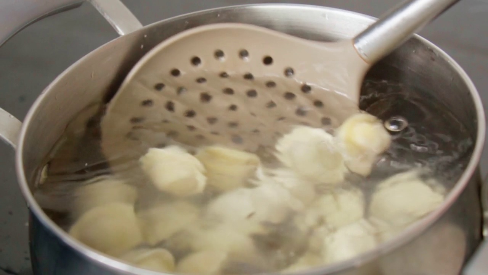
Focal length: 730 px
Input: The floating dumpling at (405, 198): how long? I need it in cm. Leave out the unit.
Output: 3.5
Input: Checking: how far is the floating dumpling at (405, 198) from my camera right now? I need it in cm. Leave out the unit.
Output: 32.9
